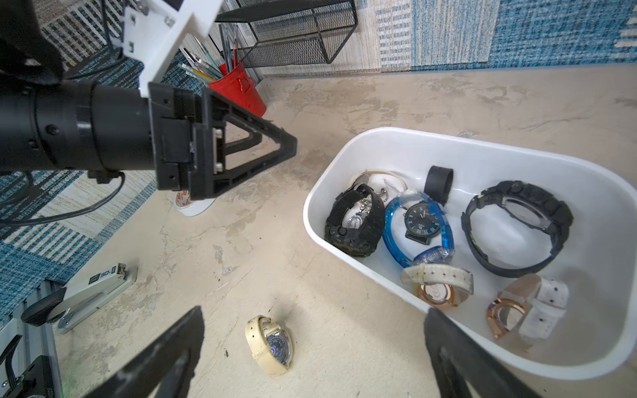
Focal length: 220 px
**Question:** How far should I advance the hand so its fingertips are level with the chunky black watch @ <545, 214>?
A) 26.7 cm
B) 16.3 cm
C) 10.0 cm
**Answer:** C

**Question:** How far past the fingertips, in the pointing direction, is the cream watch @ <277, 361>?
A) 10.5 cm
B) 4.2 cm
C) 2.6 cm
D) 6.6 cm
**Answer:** D

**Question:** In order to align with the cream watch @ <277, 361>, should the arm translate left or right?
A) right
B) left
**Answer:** B

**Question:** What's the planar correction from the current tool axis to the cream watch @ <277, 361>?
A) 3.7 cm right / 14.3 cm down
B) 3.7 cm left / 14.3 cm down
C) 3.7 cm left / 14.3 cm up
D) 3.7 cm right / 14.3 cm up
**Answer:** B

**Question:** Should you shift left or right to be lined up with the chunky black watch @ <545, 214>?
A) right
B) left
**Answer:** A

